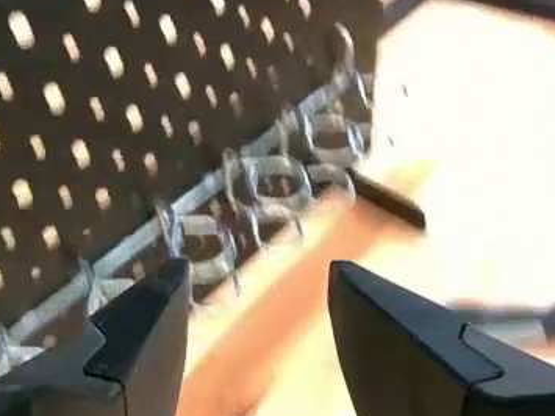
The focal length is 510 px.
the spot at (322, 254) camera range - 14.1 inches.
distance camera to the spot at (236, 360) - 12.1 inches.
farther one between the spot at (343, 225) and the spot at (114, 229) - The spot at (343, 225).
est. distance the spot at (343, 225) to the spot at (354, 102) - 3.7 inches.
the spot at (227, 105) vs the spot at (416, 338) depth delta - 6.4 inches.
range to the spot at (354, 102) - 12.5 inches.
